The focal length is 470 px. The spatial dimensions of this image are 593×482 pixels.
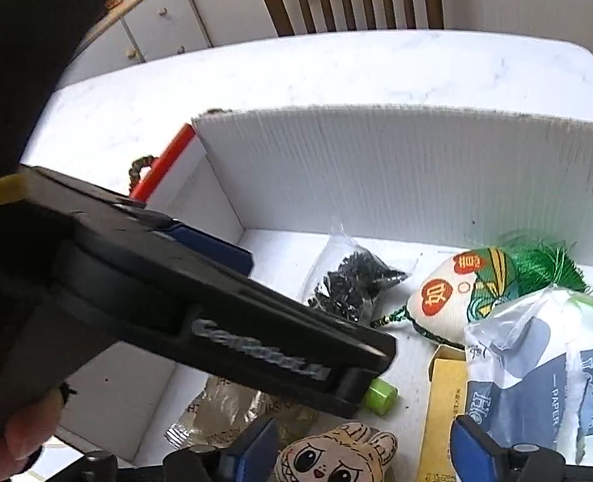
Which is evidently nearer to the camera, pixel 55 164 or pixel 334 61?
pixel 334 61

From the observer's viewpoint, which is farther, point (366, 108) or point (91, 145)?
point (91, 145)

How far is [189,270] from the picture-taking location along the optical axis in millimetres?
107

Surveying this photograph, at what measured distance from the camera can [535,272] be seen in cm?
25.2

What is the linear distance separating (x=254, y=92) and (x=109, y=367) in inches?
15.13

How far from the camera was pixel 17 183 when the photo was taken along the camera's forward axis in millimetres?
91

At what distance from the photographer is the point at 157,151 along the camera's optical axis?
0.530 meters

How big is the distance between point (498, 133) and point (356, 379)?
6.86 inches

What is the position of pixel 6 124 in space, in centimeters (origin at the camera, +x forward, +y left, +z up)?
(8.7, 6.4, 2.7)

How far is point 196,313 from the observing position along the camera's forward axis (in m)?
0.103

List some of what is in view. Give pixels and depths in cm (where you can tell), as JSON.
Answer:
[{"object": "yellow carton", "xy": [442, 429]}, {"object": "white bench", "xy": [370, 62], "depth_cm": 51.8}]

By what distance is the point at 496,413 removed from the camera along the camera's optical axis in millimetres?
187

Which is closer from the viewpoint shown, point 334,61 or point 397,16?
point 334,61

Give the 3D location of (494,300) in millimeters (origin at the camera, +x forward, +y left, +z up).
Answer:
(228, -102, -29)

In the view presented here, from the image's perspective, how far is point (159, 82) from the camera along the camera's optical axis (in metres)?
0.674

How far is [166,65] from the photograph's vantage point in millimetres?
713

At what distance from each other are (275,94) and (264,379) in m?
0.463

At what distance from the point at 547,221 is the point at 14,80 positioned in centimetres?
27.3
